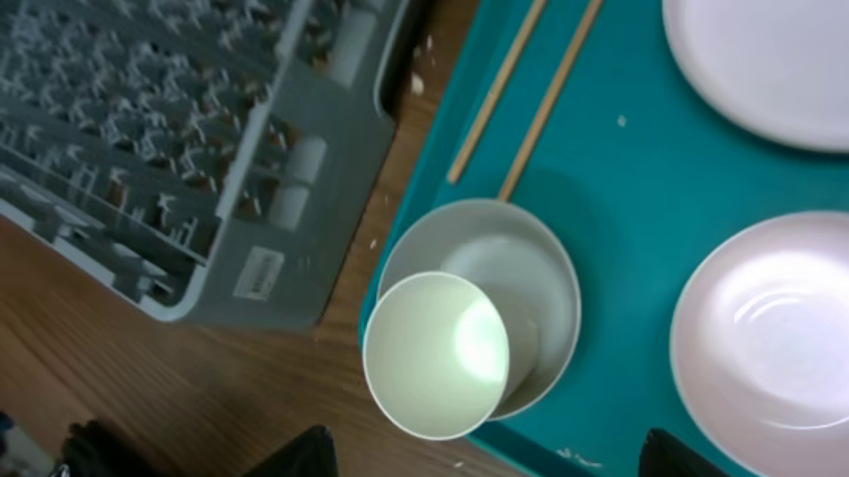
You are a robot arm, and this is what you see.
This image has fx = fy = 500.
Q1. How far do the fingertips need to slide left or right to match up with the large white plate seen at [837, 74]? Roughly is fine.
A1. Should be 0.18 m right.

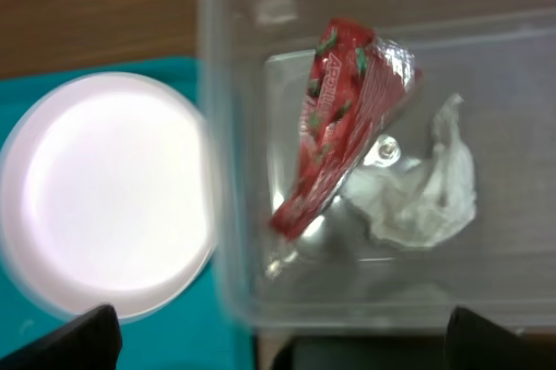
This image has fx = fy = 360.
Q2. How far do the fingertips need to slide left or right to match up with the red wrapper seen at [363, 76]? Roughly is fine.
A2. Should be 0.05 m right.

